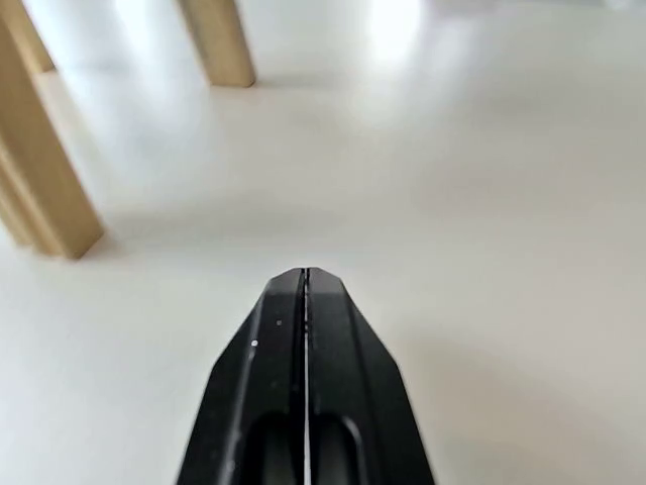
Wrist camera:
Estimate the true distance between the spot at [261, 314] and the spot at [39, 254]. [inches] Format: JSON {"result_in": 5.5}
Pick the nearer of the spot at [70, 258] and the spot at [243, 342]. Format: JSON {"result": "spot at [243, 342]"}
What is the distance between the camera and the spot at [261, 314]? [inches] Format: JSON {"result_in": 2.8}
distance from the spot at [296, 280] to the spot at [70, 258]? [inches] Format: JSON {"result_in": 4.7}
